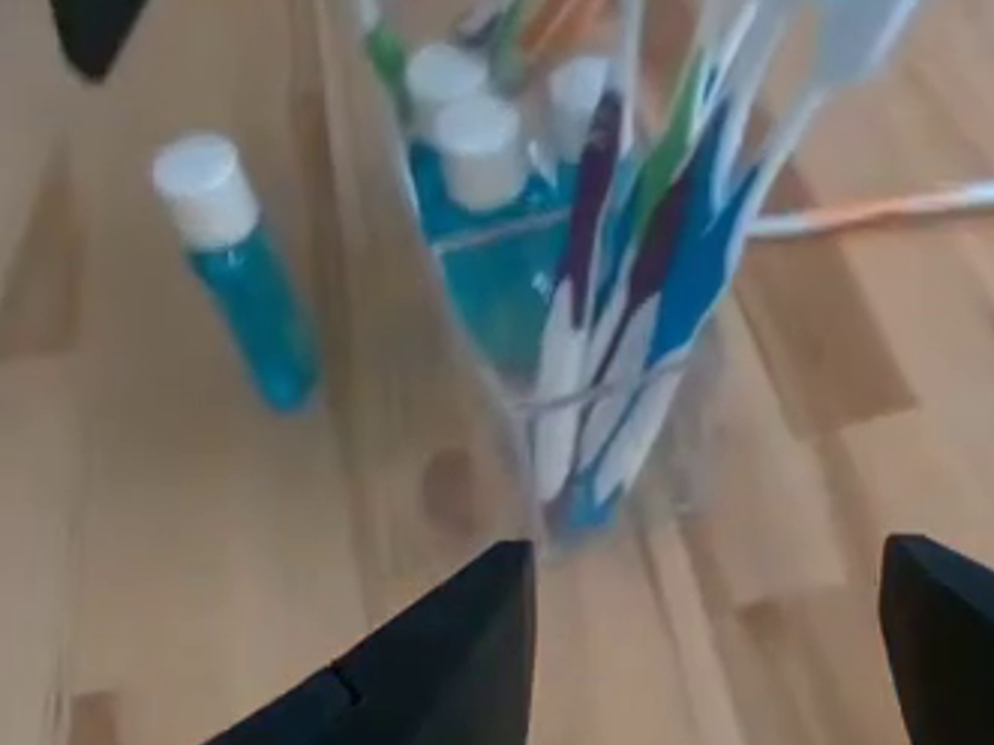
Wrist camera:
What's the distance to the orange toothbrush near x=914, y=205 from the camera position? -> Roughly 36.2 cm.
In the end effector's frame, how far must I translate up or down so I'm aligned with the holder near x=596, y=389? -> Down 2.6 cm.
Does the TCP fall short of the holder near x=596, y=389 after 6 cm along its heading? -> Yep.
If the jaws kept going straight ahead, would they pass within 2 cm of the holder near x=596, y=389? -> Nope.
